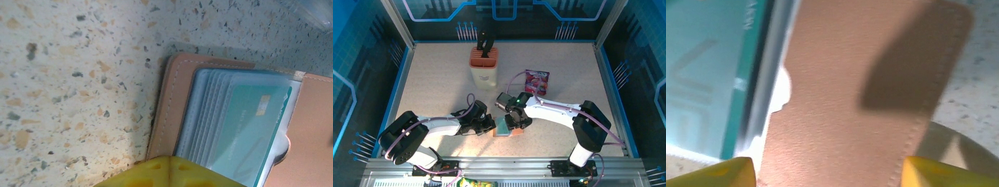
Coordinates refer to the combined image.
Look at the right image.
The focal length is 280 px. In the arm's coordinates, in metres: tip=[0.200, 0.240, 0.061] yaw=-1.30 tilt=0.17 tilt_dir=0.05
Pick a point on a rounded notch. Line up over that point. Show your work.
Rounded notch: pixel (781, 96)
Spot straight below the gripper: (825, 129)
Error right in the image: about -0.019 m
Error up in the image: about 0.013 m
Image right, in the arm's axes = (cos(yaw), sin(yaw)) = (cos(-1.30), sin(-1.30)) = (0.267, -0.964)
Image up, in the arm's axes = (-sin(yaw), cos(yaw)) = (0.964, 0.267)
Move = error right * image right + error up * image up = -0.019 * (0.267, -0.964) + 0.013 * (0.964, 0.267) = (0.007, 0.022) m
Target = tip + move = (0.200, 0.240) + (0.007, 0.022) = (0.207, 0.262) m
Length of the move = sqrt(0.007^2 + 0.022^2) = 0.023 m
Lined up to begin with (within 0.02 m)? 0.023 >= 0.02, so no
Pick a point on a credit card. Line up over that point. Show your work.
Credit card: pixel (679, 57)
Spot straight below the gripper: (825, 129)
Error right in the image: about -0.060 m
Error up in the image: about 0.031 m
Image right, in the arm's axes = (cos(yaw), sin(yaw)) = (cos(-1.30), sin(-1.30)) = (0.267, -0.964)
Image up, in the arm's axes = (-sin(yaw), cos(yaw)) = (0.964, 0.267)
Move = error right * image right + error up * image up = -0.060 * (0.267, -0.964) + 0.031 * (0.964, 0.267) = (0.014, 0.066) m
Target = tip + move = (0.200, 0.240) + (0.014, 0.066) = (0.214, 0.306) m
Length of the move = sqrt(0.014^2 + 0.066^2) = 0.067 m
Lined up to begin with (within 0.02 m)? 0.067 >= 0.02, so no
